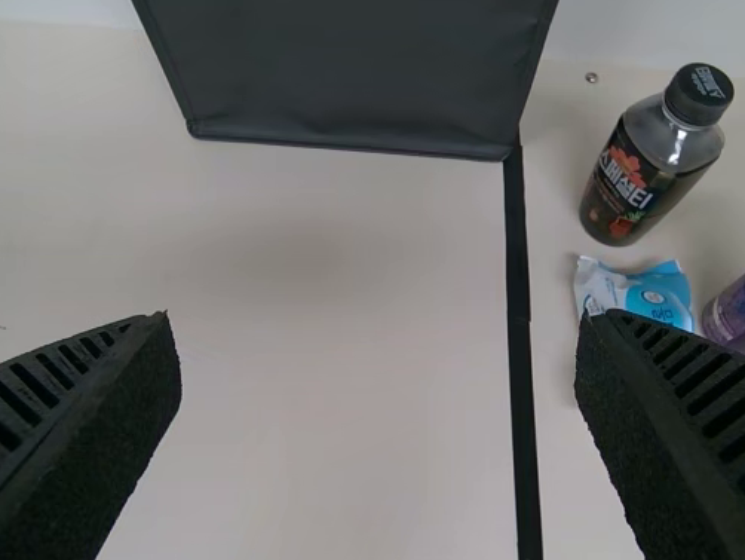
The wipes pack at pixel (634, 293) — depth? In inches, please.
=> Around 16.9 inches.
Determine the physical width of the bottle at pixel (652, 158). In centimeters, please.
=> Looks like 7.2 centimeters.
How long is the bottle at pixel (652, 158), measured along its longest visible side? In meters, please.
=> 0.165 meters end to end.
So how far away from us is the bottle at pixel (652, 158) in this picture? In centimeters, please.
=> The depth is 40.9 centimeters.
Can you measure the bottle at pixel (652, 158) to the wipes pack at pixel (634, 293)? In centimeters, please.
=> It's about 9.8 centimeters.
